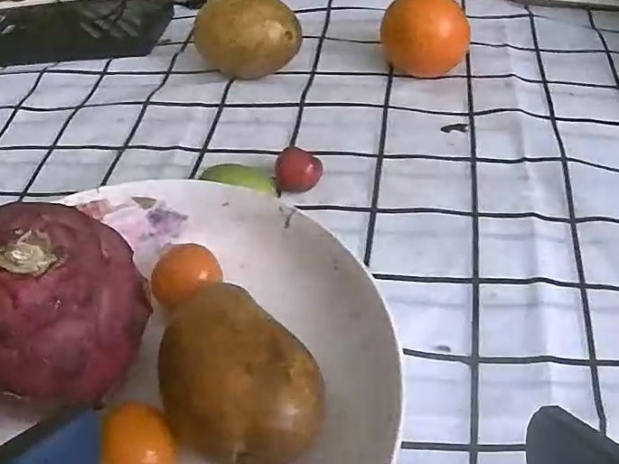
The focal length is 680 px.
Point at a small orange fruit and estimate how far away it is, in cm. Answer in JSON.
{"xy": [141, 453], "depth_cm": 20.4}
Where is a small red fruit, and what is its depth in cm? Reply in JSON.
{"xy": [296, 168], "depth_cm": 31.8}
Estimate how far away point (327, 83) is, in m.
0.39
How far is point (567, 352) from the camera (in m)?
0.25
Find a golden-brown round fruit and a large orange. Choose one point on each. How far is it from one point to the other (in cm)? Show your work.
Golden-brown round fruit: pixel (246, 33), depth ≈ 36.7 cm
Large orange: pixel (422, 29), depth ≈ 36.0 cm
Offset across the image ≈ 9.8 cm
Depth offset = 36.7 - 36.0 = 0.7 cm
Total distance = √(offset across the image² + depth offset²) = √(9.8² + 0.7²) = 9.8 cm
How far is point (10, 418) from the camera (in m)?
0.23
